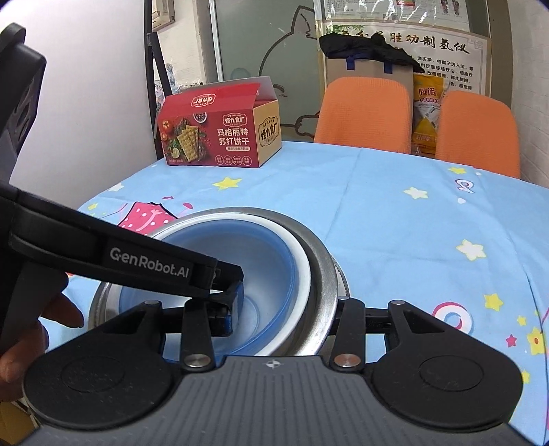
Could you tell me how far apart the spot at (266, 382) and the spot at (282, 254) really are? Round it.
9 cm
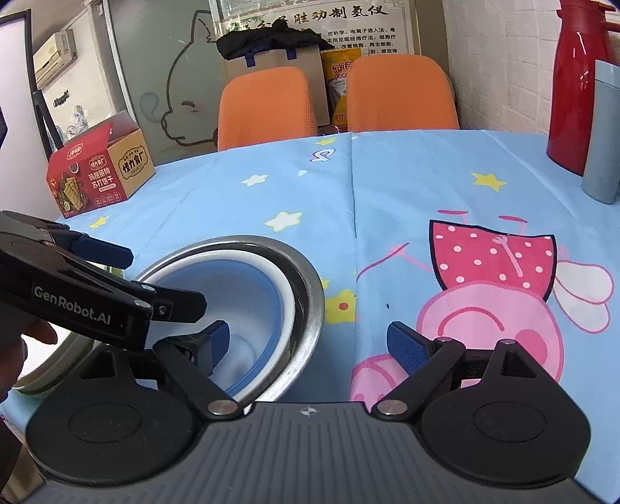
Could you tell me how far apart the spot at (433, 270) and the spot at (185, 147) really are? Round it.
173 cm
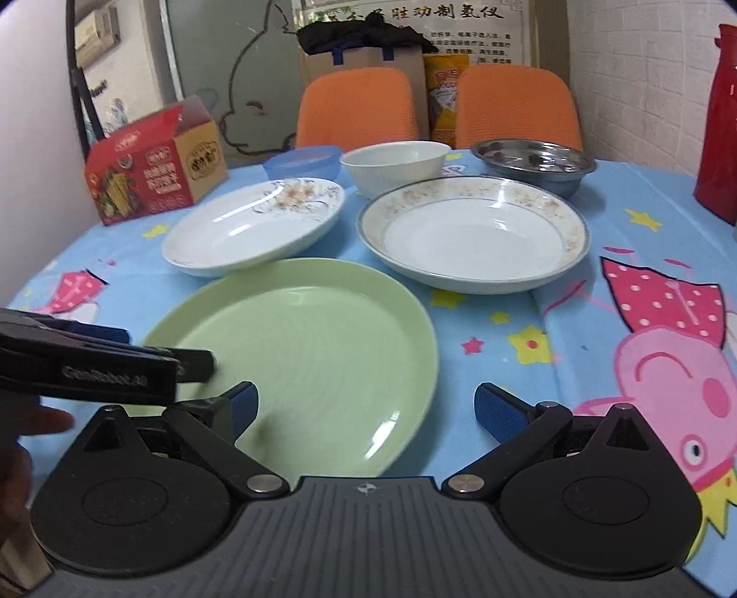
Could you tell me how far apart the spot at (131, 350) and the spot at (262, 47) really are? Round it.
162 cm
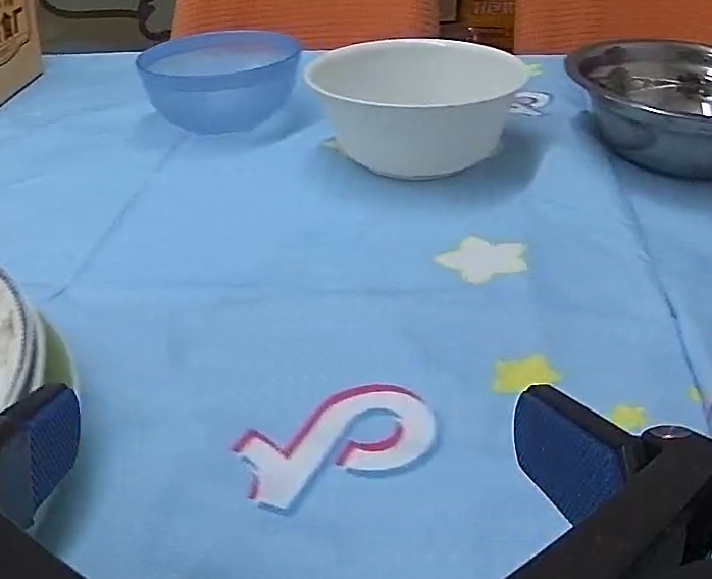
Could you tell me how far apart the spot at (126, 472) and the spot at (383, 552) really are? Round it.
8 cm
